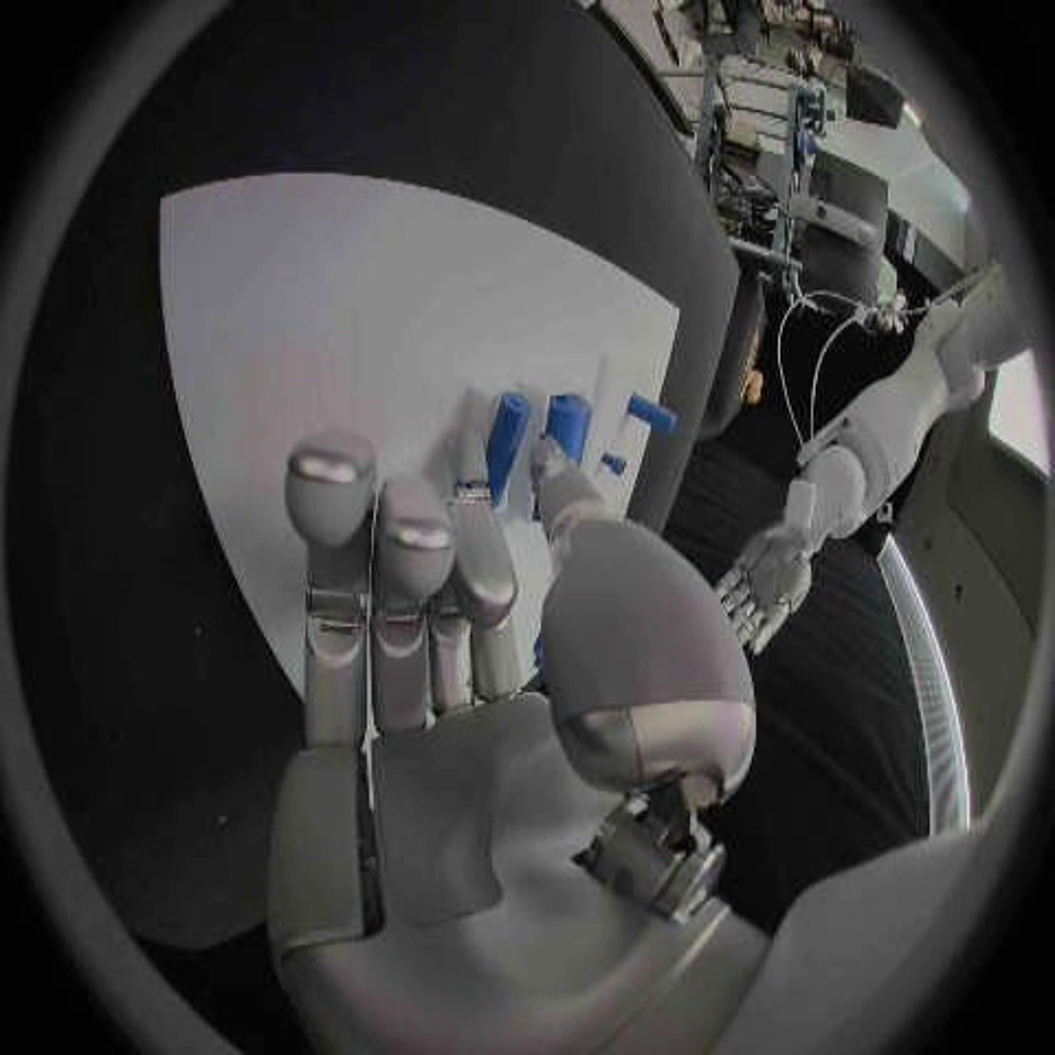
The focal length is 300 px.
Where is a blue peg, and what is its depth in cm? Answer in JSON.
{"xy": [568, 425], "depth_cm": 15.3}
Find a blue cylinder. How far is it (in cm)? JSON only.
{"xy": [511, 436], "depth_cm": 14.3}
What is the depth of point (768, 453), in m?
2.222
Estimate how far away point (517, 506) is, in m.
0.202
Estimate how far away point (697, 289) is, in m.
0.303
